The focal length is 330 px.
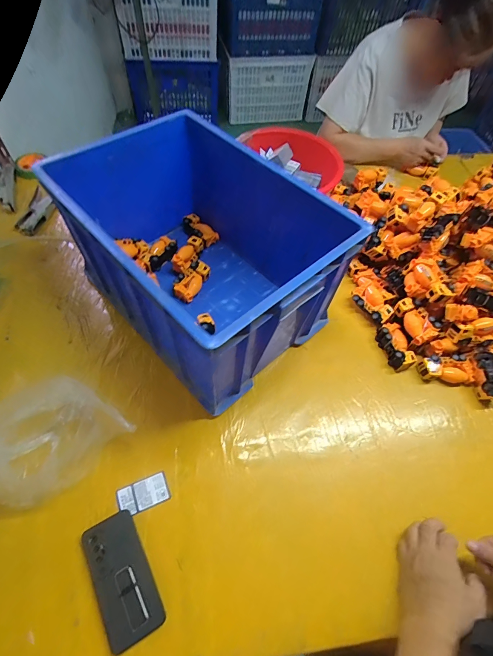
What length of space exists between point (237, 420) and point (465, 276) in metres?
0.562

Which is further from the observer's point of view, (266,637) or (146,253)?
(146,253)

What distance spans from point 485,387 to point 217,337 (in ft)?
1.898

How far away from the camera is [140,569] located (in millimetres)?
487

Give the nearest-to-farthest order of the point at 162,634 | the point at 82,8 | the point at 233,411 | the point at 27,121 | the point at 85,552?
1. the point at 162,634
2. the point at 85,552
3. the point at 233,411
4. the point at 27,121
5. the point at 82,8

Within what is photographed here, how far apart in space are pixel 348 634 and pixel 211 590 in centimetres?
20.2

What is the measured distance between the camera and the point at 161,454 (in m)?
0.584

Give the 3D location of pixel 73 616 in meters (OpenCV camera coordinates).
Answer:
(-0.247, 0.410, 0.457)

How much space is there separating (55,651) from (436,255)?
941 mm

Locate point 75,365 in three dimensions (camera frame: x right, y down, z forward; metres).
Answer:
(-0.362, 0.080, 0.689)

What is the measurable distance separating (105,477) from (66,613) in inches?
7.14

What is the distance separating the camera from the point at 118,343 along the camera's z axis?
0.713 m

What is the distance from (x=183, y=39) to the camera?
224.8 cm

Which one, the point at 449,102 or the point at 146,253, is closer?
the point at 146,253

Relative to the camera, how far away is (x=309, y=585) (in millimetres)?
486

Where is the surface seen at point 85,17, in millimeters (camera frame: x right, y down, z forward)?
(-887, -1701, 1828)

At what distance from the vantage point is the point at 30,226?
2.873 ft

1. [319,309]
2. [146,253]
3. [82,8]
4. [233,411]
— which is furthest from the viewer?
[82,8]

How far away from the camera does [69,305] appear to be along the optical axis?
2.489 ft

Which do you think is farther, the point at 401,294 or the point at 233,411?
the point at 401,294

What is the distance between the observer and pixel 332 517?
539 millimetres

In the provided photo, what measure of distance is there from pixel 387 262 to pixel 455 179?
2.375 ft

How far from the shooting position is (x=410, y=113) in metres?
1.115
